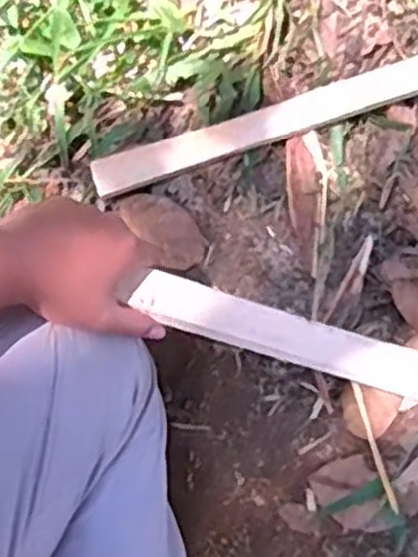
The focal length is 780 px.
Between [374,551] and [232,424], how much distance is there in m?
0.18

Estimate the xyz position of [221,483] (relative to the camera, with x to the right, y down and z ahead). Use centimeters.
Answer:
(1.3, 19.5, 72.9)

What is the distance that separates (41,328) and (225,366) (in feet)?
0.71

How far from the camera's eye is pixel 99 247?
23.73 inches

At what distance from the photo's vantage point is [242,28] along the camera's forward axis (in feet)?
2.62

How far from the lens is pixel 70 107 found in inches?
33.59

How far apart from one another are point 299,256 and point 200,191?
0.12 m

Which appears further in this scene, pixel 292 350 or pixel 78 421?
pixel 292 350

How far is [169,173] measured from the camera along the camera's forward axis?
0.78 meters

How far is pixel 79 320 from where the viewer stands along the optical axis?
23.28 inches

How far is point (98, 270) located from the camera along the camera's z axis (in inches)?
23.53

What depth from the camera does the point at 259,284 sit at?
770 mm

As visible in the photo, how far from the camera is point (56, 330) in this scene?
60.3cm

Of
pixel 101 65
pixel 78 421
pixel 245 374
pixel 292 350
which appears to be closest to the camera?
pixel 78 421

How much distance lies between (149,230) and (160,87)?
15.3 cm

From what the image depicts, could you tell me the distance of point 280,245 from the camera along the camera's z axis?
2.516ft

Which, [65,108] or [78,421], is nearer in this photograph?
[78,421]

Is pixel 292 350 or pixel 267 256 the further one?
pixel 267 256

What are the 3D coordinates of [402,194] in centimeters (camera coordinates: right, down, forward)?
(18.8, -8.0, 75.4)

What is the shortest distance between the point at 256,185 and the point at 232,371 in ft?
0.60

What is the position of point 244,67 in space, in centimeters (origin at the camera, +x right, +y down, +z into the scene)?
(3.6, -21.0, 78.9)

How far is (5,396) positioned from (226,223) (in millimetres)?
301

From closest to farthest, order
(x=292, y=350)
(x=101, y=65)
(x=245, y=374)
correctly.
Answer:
1. (x=292, y=350)
2. (x=245, y=374)
3. (x=101, y=65)
